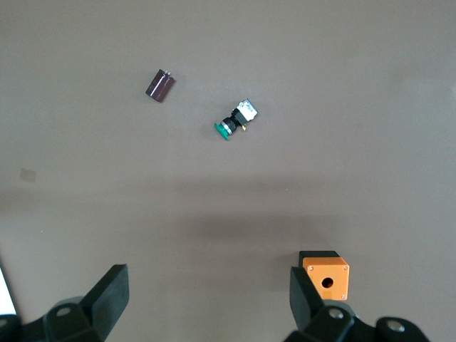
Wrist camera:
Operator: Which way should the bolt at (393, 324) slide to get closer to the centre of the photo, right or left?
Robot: left
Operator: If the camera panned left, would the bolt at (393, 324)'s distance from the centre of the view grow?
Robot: yes
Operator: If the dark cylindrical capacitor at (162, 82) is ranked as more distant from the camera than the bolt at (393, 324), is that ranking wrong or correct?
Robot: correct
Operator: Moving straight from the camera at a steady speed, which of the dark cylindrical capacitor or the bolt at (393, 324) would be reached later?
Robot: the dark cylindrical capacitor
